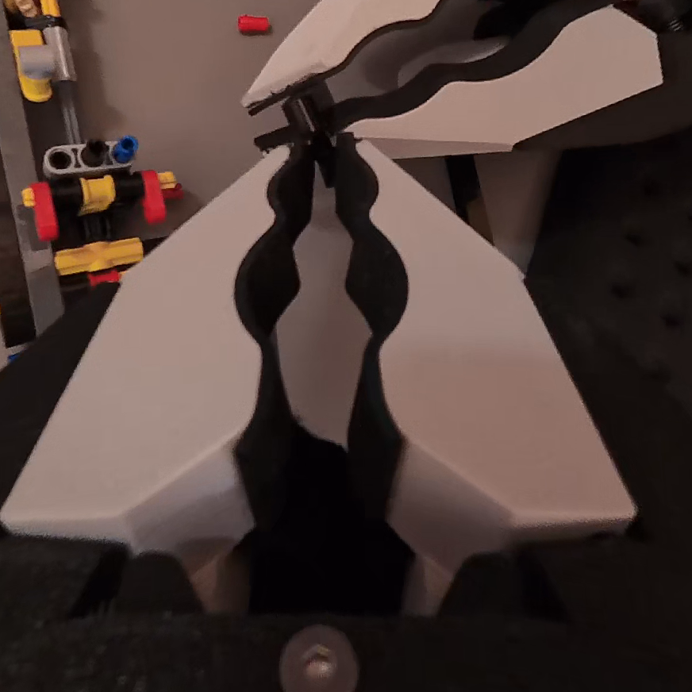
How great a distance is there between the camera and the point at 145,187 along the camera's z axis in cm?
16.9

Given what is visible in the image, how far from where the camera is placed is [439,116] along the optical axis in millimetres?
149

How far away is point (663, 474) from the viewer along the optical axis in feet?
0.242

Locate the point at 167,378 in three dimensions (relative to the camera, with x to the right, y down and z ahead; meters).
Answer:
(-0.022, 0.003, 0.081)

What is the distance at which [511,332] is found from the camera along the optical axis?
0.089m

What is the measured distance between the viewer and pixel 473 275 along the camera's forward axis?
9.8 cm

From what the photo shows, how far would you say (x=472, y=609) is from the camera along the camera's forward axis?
0.204 feet

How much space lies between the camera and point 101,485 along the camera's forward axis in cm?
7.1

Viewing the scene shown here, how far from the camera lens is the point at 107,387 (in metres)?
0.080

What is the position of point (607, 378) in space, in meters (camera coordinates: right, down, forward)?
(0.033, 0.003, 0.083)

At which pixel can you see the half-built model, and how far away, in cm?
[13,90], 16.4 cm
